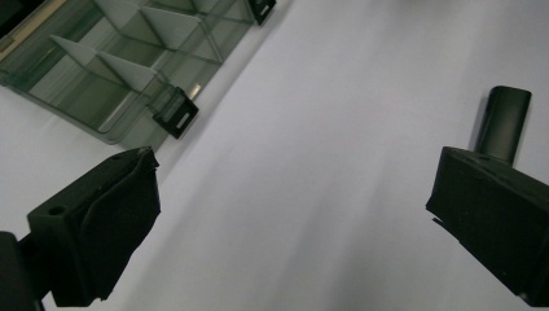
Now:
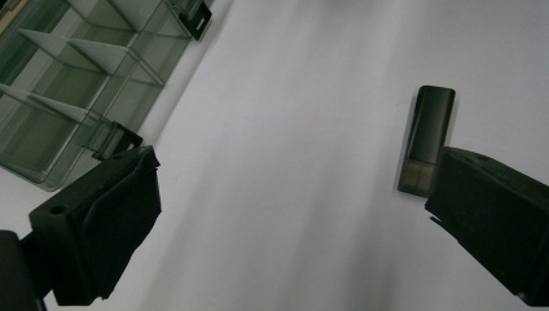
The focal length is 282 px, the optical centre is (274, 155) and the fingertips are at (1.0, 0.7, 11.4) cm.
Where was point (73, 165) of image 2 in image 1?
[136, 121]
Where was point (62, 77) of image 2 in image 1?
[119, 47]
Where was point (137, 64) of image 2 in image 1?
[205, 37]
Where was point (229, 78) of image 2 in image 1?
[290, 63]
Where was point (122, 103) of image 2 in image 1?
[183, 73]
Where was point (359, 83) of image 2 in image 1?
[426, 80]
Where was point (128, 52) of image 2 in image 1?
[201, 23]
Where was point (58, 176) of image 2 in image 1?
[122, 129]
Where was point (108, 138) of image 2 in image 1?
[169, 102]
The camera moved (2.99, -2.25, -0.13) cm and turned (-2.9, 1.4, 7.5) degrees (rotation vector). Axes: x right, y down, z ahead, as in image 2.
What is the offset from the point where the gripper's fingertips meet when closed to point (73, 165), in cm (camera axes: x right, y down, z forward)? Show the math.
Same point in image 1: (136, 121)
Lens distortion: small
Without the rotation = (136, 121) rotated by (2.9, -1.4, -7.5) degrees = (122, 125)
Parallax in x = 122 - 73 = 49 px
Pixels from centre = 122 - 274 = -152 px
Depth = (focal length * move right - pixels from centre * move ahead) / parallax = (282 * 2.99 - (-152) * (-0.13)) / 49 = (843.18 - 19.76) / 49 = 823.42 / 49 = 16.8 cm
Right of the camera = (x - centre x) * depth / focal length = (73 - 274) * 16.8 / 282 = -12.0 cm
Down from the camera = (y - centre y) * depth / focal length = (165 - 155) * 16.8 / 282 = 0.6 cm
Offset = (right, down, depth) - fingertips = (-12.0, 0.6, 16.8) - (1.0, 0.7, 11.4) = (-13.0, -0.1, 5.4) cm
Would the fingertips close on that exact spot? no
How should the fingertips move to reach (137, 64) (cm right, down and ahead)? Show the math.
Same point in image 1: (205, 37)
Lens distortion: small
Without the rotation = (205, 37) rotated by (2.9, -1.4, -7.5) degrees = (180, 30)
Parallax in x = 180 - 137 = 43 px
Pixels from centre = 180 - 274 = -94 px
Depth = (focal length * move right - pixels from centre * move ahead) / parallax = (282 * 2.99 - (-94) * (-0.13)) / 43 = (843.18 - 12.22) / 43 = 830.96 / 43 = 19.3 cm
Right of the camera = (x - centre x) * depth / focal length = (137 - 274) * 19.3 / 282 = -9.4 cm
Down from the camera = (y - centre y) * depth / focal length = (64 - 155) * 19.3 / 282 = -6.2 cm
Offset = (right, down, depth) - fingertips = (-9.4, -6.2, 19.3) - (1.0, 0.7, 11.4) = (-10.4, -6.9, 7.9) cm
Would the fingertips close on that exact spot? no
